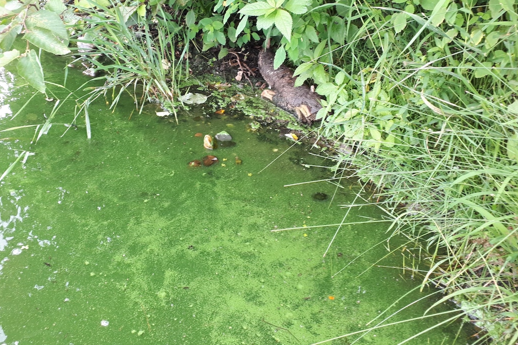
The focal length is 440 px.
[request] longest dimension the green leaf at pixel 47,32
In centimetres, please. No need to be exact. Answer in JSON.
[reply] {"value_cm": 9}
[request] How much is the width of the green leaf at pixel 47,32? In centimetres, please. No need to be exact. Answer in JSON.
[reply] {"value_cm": 6}
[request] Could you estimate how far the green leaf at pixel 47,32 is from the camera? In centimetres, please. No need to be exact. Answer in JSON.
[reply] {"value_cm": 73}
